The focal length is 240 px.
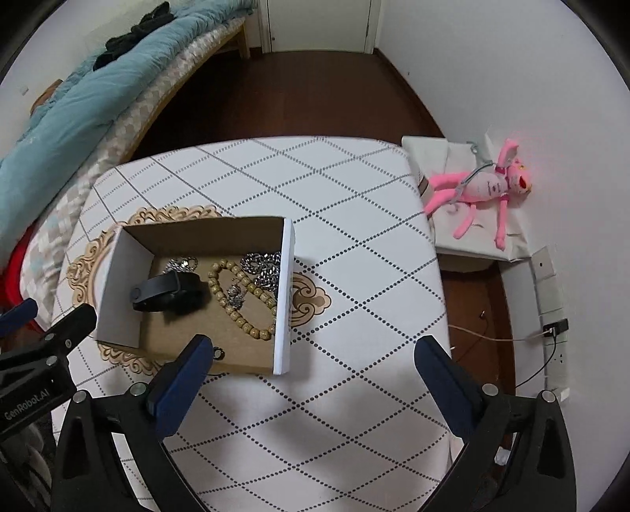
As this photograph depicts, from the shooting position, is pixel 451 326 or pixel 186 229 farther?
pixel 451 326

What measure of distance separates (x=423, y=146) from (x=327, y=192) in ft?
1.896

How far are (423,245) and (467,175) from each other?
53.4 cm

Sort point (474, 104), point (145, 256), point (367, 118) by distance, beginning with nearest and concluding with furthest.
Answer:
point (145, 256)
point (474, 104)
point (367, 118)

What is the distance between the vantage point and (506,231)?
1.766ft

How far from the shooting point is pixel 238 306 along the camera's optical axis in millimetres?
227

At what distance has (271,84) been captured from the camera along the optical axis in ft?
3.793

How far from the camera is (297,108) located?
103.9 cm

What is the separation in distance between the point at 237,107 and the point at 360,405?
138.6cm

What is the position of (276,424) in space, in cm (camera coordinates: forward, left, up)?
(19.1, 3.4, -14.7)

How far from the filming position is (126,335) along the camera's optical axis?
0.189 metres

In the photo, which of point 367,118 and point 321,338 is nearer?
point 321,338

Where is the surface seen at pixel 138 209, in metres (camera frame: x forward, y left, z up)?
(0.278, 0.254, 0.084)

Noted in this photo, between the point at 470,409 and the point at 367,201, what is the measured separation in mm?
257

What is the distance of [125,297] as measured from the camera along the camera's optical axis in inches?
7.64

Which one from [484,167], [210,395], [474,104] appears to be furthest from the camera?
[474,104]

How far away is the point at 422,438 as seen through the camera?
18.1 centimetres

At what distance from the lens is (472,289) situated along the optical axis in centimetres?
69.2

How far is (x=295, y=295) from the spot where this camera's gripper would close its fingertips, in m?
0.111

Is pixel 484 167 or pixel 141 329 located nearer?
pixel 141 329

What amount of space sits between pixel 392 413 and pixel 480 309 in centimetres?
67.8

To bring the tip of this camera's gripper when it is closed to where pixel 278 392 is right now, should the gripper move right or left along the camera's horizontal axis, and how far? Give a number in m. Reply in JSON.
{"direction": "left", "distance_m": 0.033}

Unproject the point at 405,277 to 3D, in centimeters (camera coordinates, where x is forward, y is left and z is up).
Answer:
(24.6, -9.8, -1.1)

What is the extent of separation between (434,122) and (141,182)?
1219 millimetres

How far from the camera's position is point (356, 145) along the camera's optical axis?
0.319 metres

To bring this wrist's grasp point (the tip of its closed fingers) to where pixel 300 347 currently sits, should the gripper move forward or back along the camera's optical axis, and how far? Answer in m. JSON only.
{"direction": "forward", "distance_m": 0.091}

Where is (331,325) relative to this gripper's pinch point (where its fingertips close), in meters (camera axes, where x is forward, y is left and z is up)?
(0.099, -0.016, -0.019)
